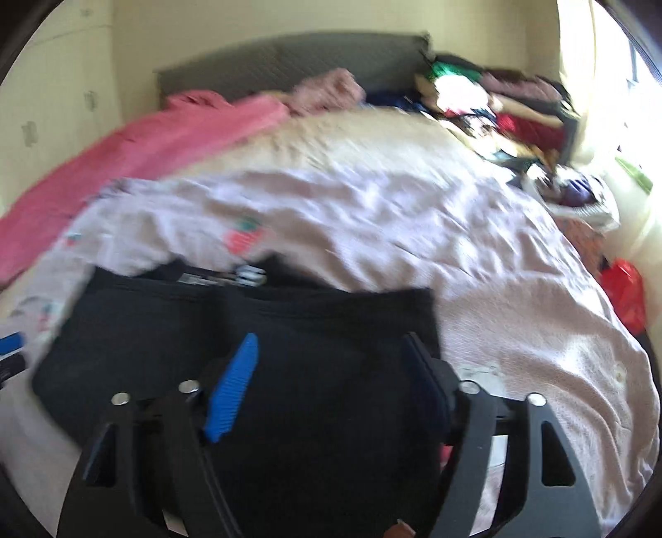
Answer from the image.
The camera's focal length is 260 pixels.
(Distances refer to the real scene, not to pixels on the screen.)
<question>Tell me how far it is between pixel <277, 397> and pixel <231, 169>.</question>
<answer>Roughly 22.9 inches in a straight line.</answer>
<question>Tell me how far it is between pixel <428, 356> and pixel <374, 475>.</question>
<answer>Roughly 3.6 inches in a straight line.</answer>
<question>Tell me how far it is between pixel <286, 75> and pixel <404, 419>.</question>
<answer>Roughly 76.5 inches in a straight line.</answer>
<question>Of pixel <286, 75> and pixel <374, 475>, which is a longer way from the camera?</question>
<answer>Pixel <286, 75> is the farther one.</answer>
